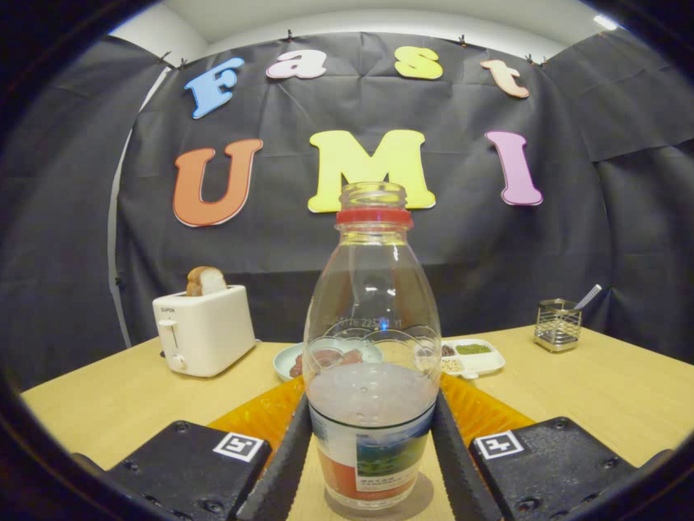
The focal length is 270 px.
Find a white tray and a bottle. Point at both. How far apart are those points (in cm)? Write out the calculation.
White tray: pixel (480, 363), depth ≈ 40.1 cm
Bottle: pixel (371, 329), depth ≈ 9.2 cm
Gap in the image plane ≈ 24.1 cm
Depth gap = 40.1 - 9.2 = 30.9 cm
Straight-line distance = sqrt(gap in the image plane^2 + depth gap^2) = sqrt(24.1^2 + 30.9^2) = 39.2 cm
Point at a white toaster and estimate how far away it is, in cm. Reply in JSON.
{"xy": [203, 322], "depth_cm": 38.0}
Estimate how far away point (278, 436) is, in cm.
7.8
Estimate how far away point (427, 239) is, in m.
0.687
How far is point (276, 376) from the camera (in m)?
0.405
